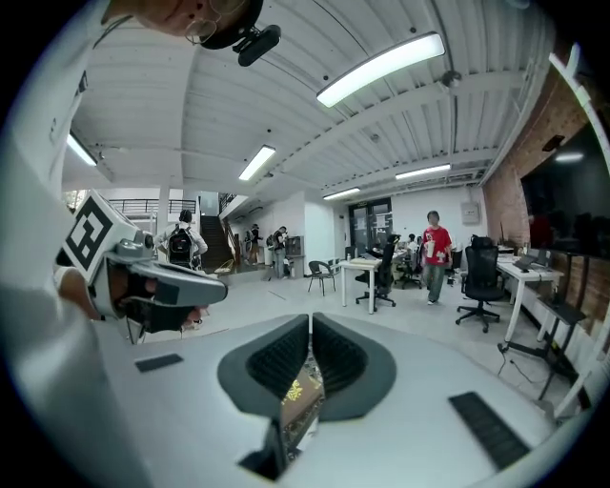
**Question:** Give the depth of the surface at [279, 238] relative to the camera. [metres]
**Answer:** 4.14 m

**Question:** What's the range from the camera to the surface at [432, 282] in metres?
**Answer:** 1.94 m

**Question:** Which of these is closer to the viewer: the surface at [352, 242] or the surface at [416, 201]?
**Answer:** the surface at [416, 201]

